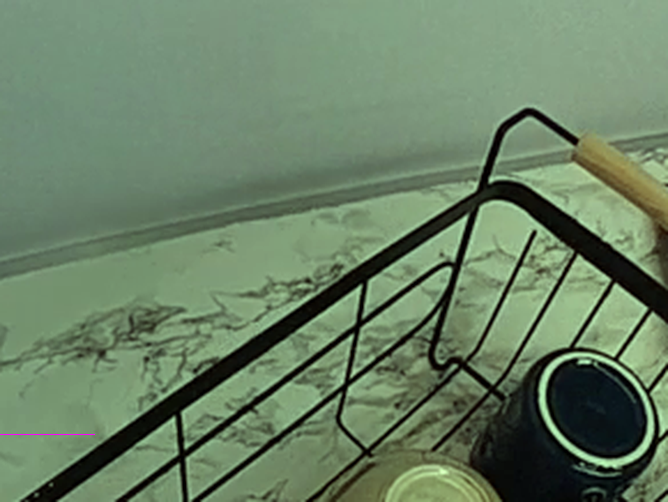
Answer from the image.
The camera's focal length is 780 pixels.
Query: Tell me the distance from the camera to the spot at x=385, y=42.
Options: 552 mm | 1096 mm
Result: 552 mm
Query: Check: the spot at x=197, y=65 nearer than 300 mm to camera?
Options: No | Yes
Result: No
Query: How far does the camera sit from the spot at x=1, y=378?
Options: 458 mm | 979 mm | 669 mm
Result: 458 mm
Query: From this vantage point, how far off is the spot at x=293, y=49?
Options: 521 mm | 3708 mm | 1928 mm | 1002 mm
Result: 521 mm
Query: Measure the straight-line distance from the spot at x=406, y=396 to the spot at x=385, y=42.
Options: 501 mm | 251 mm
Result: 251 mm
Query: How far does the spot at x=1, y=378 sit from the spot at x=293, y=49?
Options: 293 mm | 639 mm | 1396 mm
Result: 293 mm
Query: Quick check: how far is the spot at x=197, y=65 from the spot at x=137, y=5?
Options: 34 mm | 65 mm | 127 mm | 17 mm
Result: 65 mm
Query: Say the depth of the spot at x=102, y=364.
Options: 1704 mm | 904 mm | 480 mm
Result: 480 mm
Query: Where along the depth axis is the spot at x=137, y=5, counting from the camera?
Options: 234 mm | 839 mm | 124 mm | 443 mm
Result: 443 mm
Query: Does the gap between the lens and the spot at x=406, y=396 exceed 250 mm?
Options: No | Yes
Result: Yes
